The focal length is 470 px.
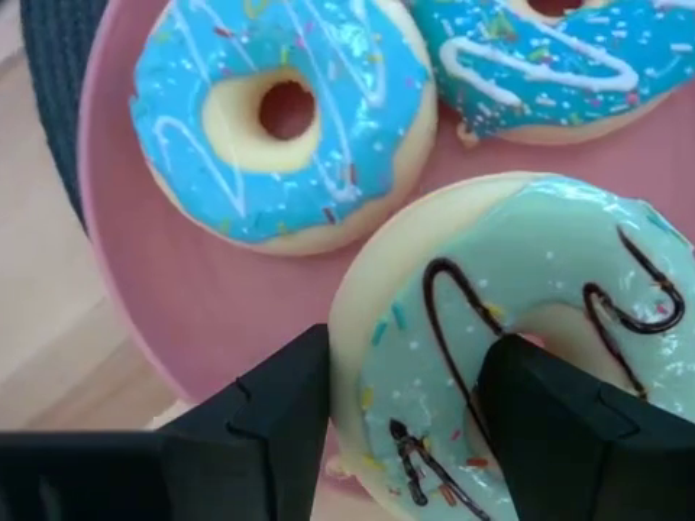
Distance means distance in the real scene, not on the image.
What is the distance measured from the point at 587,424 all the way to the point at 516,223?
0.129 feet

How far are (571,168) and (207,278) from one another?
11.8cm

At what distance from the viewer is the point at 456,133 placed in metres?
0.145

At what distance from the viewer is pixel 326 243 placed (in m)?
0.132

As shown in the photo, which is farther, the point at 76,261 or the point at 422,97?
the point at 76,261

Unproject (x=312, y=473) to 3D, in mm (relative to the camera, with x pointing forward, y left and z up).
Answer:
(84, 6, -38)

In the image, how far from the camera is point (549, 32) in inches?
4.65

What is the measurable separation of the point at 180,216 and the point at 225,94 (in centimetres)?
4.0

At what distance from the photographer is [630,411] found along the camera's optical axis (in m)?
0.063

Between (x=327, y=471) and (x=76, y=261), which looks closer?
(x=327, y=471)

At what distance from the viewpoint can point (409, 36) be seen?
0.119m

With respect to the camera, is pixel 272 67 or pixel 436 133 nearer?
pixel 272 67

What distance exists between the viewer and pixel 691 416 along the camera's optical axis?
0.316ft

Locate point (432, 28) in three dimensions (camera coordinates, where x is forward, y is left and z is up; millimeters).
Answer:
(128, -23, 64)

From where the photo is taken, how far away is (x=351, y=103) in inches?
4.65

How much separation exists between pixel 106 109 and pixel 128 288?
0.052m

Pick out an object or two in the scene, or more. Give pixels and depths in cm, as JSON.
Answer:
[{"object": "pink plate", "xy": [174, 290], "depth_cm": 14.0}]

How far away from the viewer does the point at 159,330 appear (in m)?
0.135
